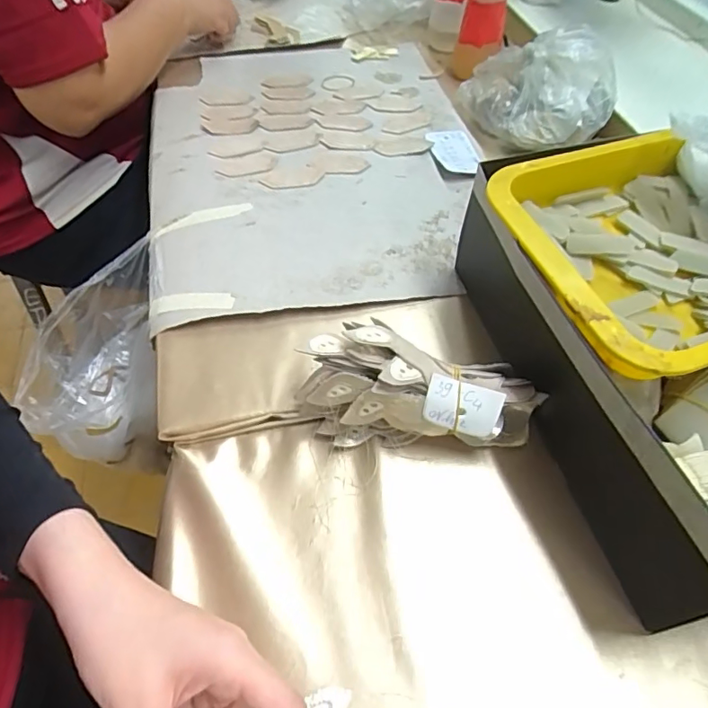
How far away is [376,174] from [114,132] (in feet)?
1.265

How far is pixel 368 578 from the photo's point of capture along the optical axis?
13.25 inches

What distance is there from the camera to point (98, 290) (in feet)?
1.806

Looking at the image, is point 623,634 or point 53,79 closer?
point 623,634

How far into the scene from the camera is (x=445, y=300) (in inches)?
18.33

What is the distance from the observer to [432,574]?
1.116ft

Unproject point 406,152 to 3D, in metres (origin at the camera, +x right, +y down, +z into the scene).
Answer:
(0.062, -0.238, 0.610)

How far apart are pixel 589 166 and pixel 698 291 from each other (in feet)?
0.409

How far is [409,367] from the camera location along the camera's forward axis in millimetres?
358

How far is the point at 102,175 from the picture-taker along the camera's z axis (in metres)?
0.710

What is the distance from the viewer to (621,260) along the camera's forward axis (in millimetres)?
371

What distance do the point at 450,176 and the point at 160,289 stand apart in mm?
326

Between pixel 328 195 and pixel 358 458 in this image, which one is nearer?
pixel 358 458

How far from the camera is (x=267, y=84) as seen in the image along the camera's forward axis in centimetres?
68.6

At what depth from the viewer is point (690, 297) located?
35.6 cm

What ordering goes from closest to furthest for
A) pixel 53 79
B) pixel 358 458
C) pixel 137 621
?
pixel 137 621, pixel 358 458, pixel 53 79

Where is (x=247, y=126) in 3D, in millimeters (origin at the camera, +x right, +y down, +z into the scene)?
(-132, -282, 639)

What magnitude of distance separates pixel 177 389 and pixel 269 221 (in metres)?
0.209

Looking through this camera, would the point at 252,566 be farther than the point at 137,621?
Yes

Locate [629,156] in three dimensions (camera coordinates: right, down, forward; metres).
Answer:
(0.218, -0.156, 0.408)

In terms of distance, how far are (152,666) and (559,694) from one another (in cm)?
22.6

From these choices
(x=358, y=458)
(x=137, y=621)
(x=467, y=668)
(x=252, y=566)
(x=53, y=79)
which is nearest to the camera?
(x=137, y=621)

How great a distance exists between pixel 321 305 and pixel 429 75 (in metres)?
0.432
